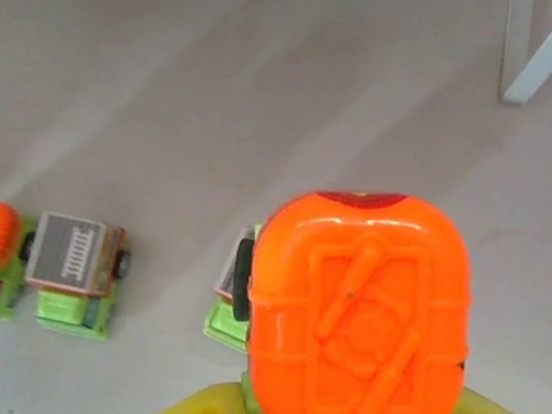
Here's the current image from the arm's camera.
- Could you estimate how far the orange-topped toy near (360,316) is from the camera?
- around 64 millimeters
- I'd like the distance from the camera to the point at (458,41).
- around 286 millimeters
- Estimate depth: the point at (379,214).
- around 64 millimeters
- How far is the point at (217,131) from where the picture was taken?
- around 287 millimeters
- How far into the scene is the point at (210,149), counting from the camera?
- around 286 millimeters
